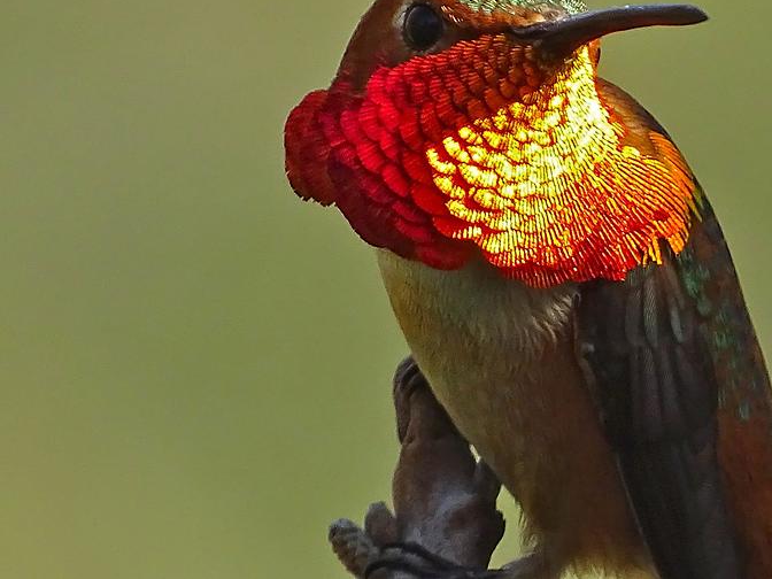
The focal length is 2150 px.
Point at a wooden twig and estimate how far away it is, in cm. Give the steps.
Pixel: (426, 492)
Endpoints: (401, 574), (415, 363)
Apparent span = √((415 − 401)² + (574 − 363)²) = 211 px
True span ≈ 1.6 cm
Depth = focal length × true span / apparent span = 2150 × 1.6 / 211 = 16.3 cm
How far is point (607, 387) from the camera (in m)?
0.150
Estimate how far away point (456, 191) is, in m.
0.143
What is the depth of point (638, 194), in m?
0.147
